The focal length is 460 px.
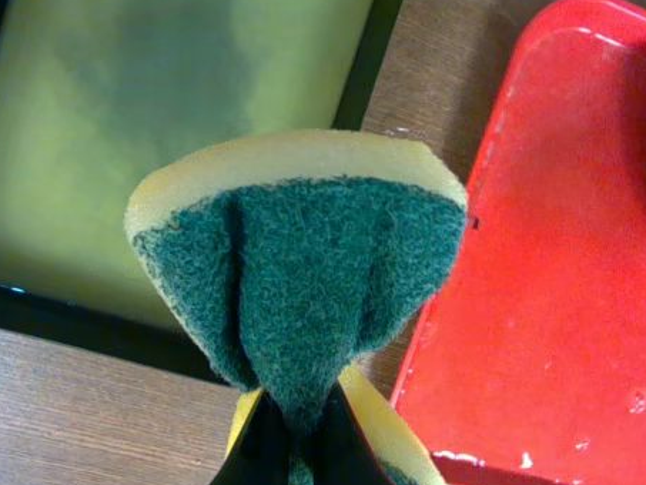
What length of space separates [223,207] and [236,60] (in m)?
0.198

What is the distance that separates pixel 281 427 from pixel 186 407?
21.8 centimetres

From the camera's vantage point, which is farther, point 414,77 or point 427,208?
point 414,77

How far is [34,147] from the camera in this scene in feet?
0.748

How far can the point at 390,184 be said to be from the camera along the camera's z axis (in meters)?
0.067

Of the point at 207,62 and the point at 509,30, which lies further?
the point at 509,30

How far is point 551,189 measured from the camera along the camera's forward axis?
0.936 ft

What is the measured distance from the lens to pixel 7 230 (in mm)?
231

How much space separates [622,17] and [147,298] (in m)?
0.310

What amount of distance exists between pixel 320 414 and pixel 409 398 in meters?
0.231

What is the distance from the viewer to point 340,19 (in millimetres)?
247

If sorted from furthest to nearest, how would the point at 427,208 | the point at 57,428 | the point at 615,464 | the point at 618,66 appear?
the point at 615,464 > the point at 618,66 > the point at 57,428 > the point at 427,208

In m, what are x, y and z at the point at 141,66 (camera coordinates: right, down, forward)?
(-0.093, -0.090, 0.232)

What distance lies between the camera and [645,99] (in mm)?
288

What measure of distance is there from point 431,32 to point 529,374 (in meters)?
0.219

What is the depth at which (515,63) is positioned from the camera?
26.8 cm

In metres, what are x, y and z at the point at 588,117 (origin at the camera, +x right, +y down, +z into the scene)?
(0.160, -0.075, 0.283)

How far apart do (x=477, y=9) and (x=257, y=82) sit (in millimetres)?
133

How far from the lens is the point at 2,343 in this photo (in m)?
0.242

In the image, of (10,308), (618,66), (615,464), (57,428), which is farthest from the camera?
(615,464)

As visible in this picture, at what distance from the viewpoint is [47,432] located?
25.4cm

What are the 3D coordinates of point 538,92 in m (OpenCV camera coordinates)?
(0.127, -0.089, 0.275)

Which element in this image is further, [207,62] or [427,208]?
[207,62]
